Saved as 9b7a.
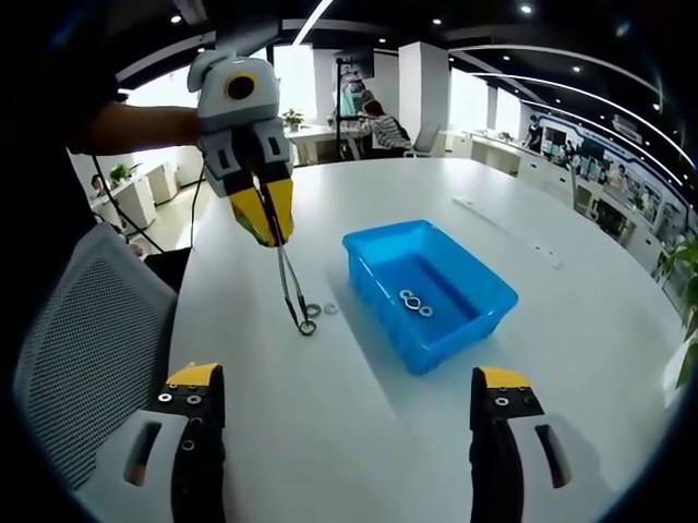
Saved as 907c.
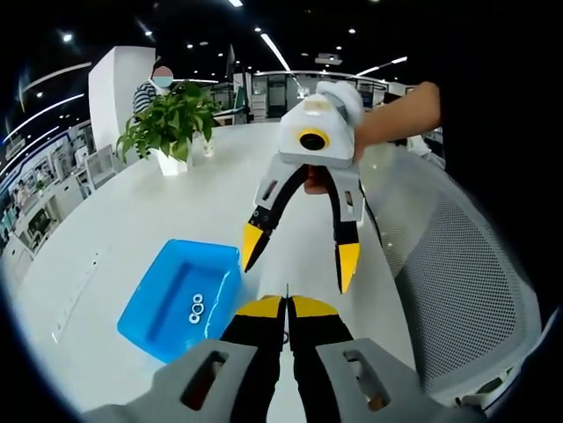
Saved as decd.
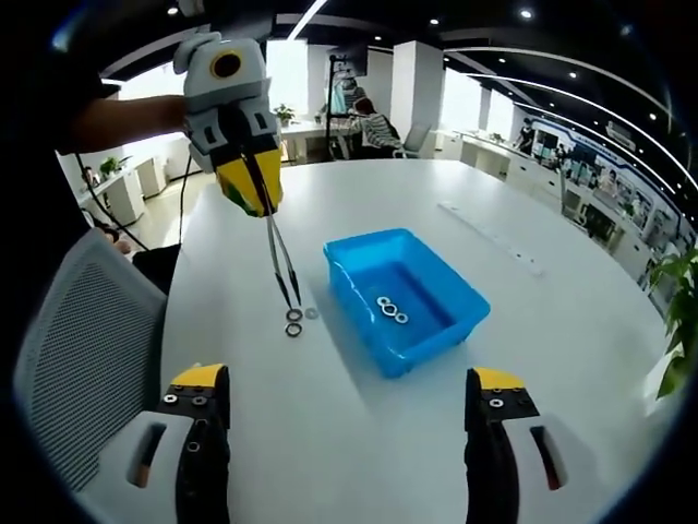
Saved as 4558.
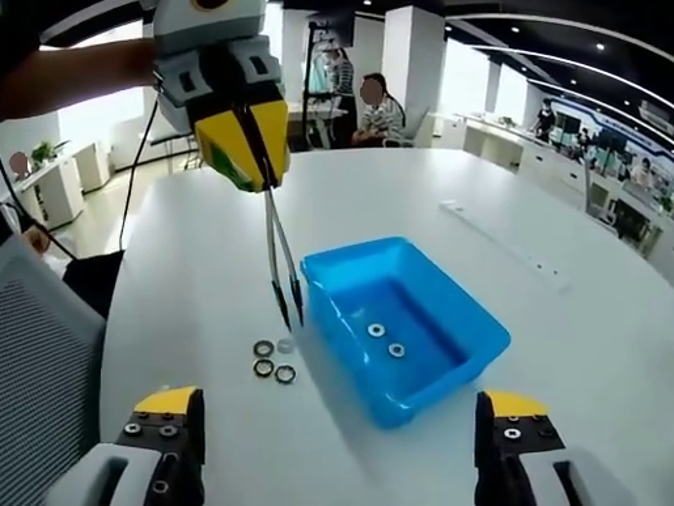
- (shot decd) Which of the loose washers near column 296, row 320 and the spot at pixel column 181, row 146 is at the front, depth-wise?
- The loose washers near column 296, row 320
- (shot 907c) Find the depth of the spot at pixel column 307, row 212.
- Approximately 0.39 m
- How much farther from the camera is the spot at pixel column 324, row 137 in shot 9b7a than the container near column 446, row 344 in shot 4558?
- 1.83 m
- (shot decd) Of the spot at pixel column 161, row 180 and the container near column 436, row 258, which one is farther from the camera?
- The spot at pixel column 161, row 180
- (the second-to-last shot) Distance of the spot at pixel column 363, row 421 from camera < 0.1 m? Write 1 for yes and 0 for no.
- 0
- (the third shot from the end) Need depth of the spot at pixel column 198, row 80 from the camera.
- Approximately 4.05 m
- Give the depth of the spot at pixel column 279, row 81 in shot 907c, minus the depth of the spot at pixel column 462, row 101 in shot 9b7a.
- 1.62 m
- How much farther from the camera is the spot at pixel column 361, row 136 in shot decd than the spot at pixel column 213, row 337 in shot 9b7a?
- 1.99 m
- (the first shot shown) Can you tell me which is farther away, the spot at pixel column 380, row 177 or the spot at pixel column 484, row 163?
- The spot at pixel column 484, row 163
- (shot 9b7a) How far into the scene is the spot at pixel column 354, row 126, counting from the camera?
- Approximately 1.98 m
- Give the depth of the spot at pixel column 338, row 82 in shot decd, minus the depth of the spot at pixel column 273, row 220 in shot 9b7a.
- 1.35 m
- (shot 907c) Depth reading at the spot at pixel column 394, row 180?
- Approximately 0.35 m
